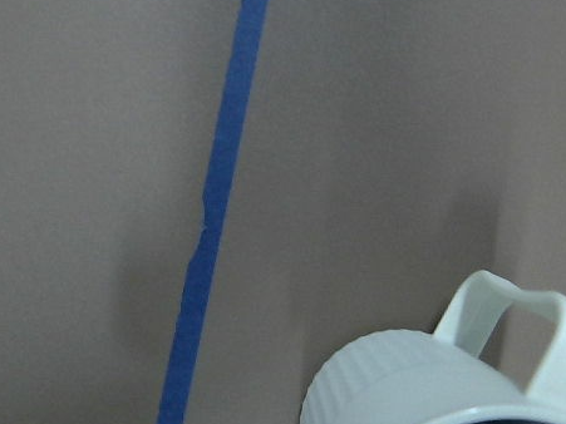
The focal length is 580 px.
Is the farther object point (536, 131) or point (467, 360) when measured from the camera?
point (536, 131)

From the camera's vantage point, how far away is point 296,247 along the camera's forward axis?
22.3 centimetres

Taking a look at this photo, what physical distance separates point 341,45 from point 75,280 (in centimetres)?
13.4

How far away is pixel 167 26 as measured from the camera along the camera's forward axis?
0.710ft

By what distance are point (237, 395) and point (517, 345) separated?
11.3cm

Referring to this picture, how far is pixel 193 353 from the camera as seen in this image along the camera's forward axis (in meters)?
0.22

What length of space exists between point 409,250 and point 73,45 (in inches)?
5.85

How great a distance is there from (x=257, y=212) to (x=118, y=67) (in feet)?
0.24

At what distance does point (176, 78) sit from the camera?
0.712ft

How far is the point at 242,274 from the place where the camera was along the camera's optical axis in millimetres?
220

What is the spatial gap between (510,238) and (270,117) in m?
0.11

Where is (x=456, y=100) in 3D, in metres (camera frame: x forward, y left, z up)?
(0.231, -0.068, 0.044)

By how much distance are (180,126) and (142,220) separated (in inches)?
1.49

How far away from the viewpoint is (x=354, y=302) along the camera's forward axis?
0.23m

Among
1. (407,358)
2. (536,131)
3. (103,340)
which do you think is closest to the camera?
(407,358)

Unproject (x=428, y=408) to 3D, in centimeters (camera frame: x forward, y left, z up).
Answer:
(15.5, -3.9, -5.2)

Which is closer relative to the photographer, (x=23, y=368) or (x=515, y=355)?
(x=23, y=368)

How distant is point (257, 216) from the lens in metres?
0.22

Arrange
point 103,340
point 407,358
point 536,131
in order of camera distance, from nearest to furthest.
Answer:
point 407,358
point 103,340
point 536,131

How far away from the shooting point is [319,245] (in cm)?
22.4

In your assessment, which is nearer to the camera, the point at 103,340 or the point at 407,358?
the point at 407,358

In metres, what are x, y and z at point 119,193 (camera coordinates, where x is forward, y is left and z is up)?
(0.215, 0.061, 0.007)

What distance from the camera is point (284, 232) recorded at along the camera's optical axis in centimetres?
22.2
